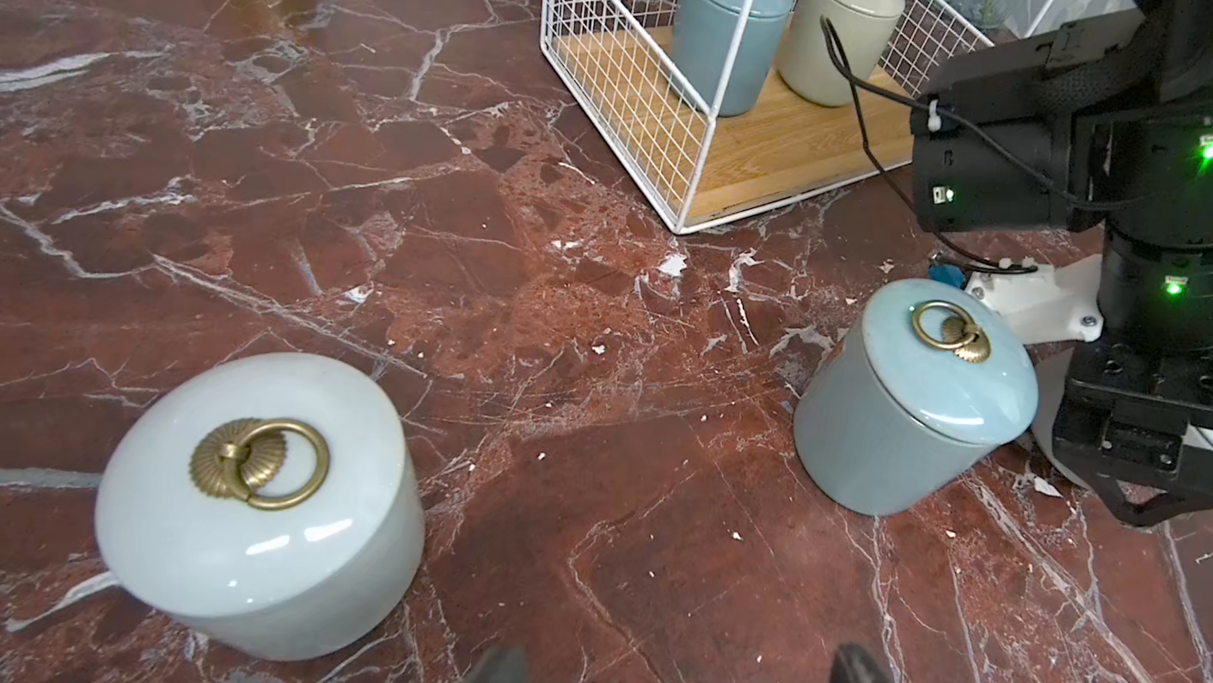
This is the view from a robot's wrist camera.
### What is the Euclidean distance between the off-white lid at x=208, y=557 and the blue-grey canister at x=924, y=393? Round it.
I get 23 cm.

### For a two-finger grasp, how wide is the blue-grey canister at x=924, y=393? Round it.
Around 7 cm across.

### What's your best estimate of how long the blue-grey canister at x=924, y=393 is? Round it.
11 cm or so.

